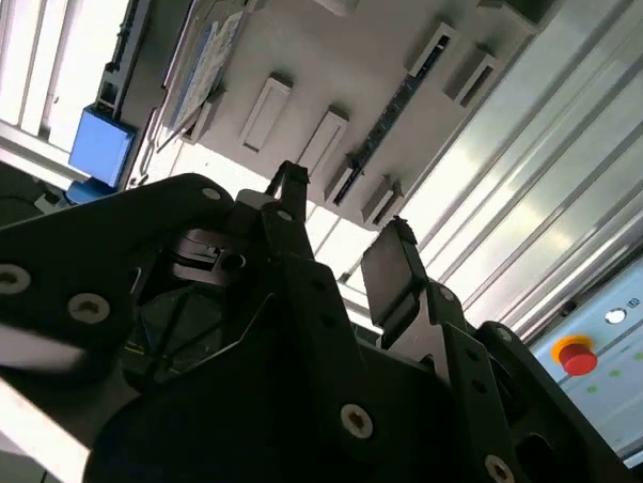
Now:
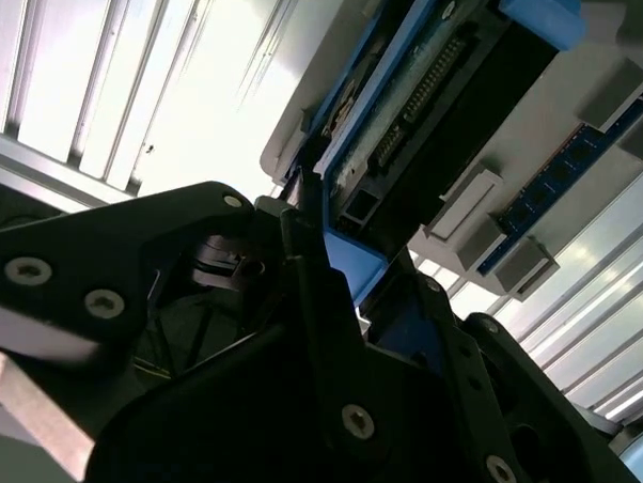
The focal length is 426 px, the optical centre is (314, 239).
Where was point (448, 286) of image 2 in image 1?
[325, 224]
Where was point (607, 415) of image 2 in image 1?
hidden
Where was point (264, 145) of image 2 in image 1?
hidden
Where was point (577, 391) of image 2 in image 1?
hidden
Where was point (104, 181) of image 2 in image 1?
[18, 127]
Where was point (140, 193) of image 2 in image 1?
[52, 140]
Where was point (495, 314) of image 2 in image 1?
hidden
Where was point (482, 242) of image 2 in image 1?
[337, 177]
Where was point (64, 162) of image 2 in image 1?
out of view
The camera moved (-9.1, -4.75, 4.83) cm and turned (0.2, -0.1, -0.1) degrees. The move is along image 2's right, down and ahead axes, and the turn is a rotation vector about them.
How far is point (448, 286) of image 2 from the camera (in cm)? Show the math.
In image 1: (325, 224)
Lens distortion: small
Without the rotation = (325, 224) rotated by (-0.2, 0.1, 0.1) degrees = (326, 226)
Disparity in x = 326 − 448 = -122 px
Pixels from centre = 326 − 314 = 12 px
Depth = (focal length × move right − pixels from centre × move ahead) ÷ disparity = (426 × (-9.1) − 12 × 4.83) ÷ (-122) = (-3876.6 − 57.96) ÷ (-122) = -3934.56 ÷ (-122) = 32.3 cm
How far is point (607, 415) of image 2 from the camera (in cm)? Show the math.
In image 1: hidden, so can't triangulate
Depth ≈ 39.2 cm
